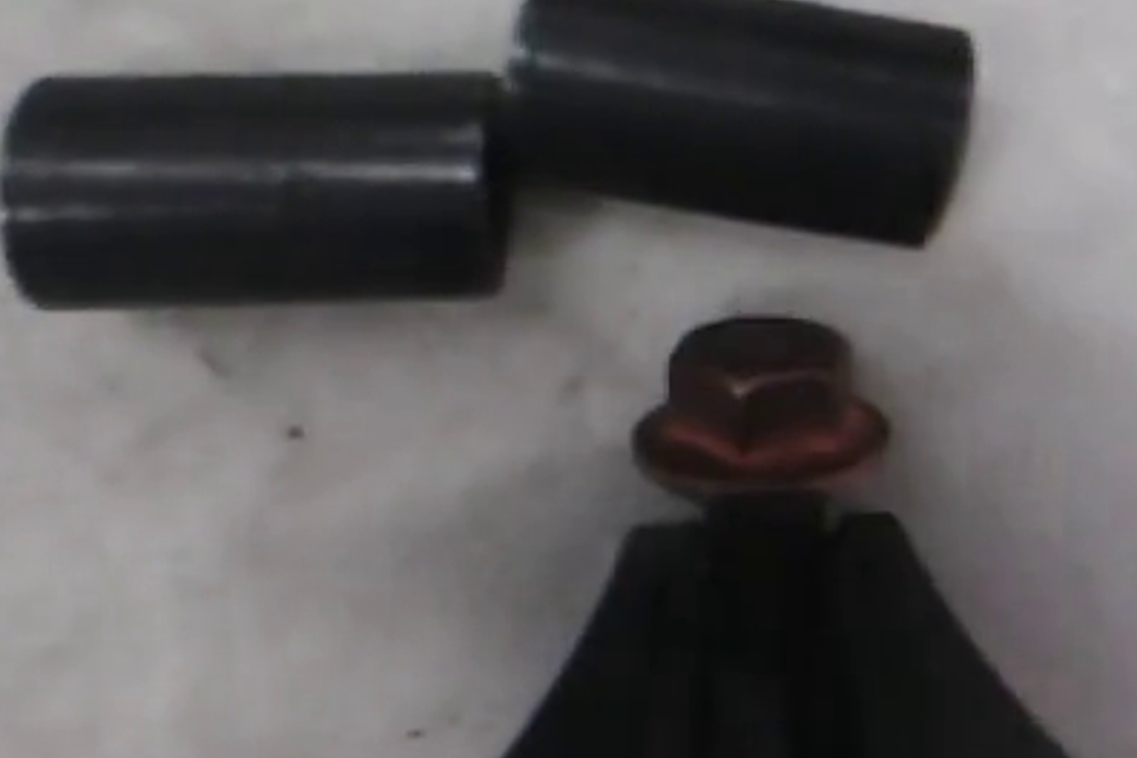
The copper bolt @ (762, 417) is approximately 16 mm in width.
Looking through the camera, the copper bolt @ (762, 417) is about 96 mm away.
